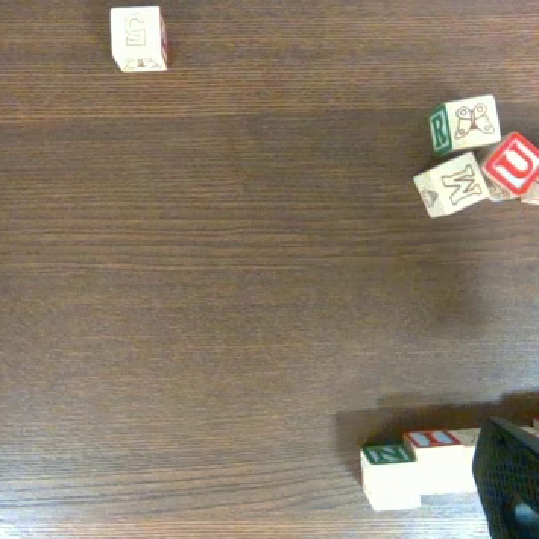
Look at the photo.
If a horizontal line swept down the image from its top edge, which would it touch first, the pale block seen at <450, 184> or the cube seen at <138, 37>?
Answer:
the cube
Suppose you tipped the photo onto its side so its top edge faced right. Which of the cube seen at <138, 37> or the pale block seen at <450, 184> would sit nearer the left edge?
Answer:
the pale block
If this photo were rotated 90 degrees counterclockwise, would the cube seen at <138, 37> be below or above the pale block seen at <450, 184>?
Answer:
below
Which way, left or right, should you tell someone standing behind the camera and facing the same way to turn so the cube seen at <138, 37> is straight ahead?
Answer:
left
